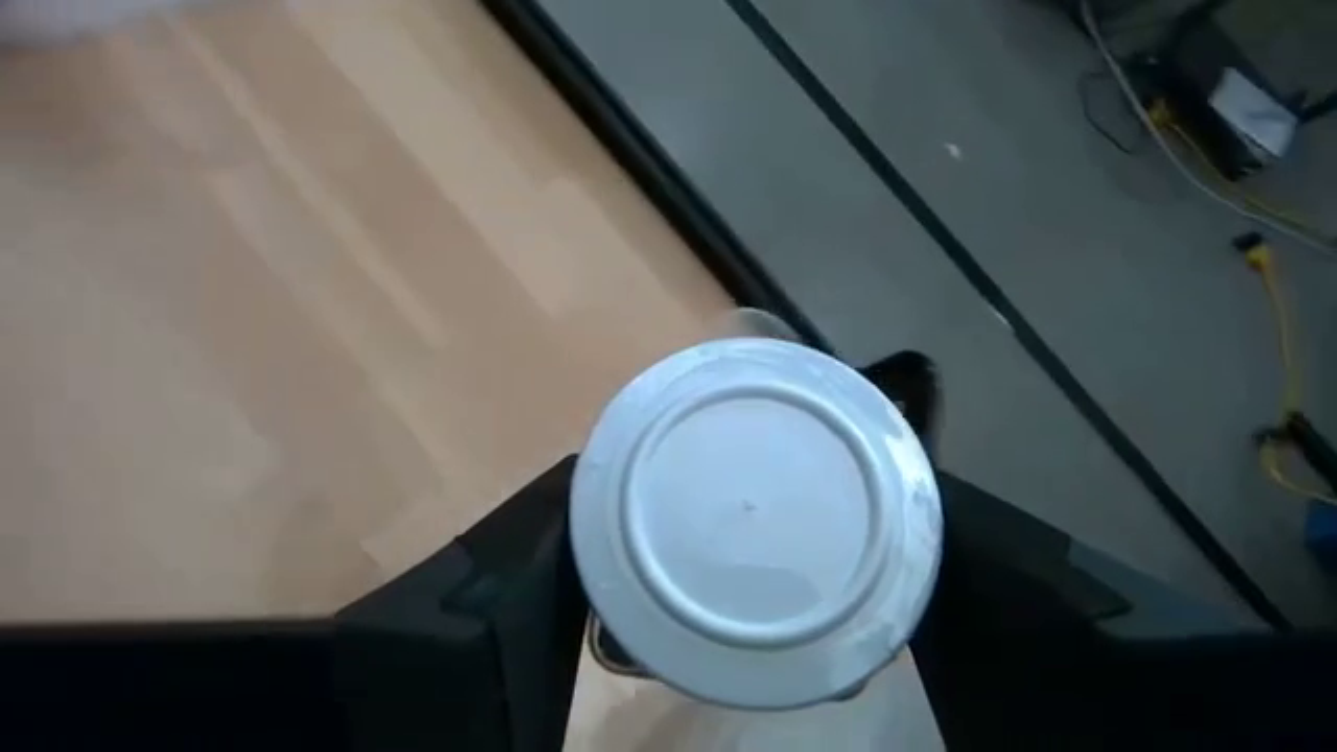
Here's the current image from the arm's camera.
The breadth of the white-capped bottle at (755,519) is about 1.8 inches.
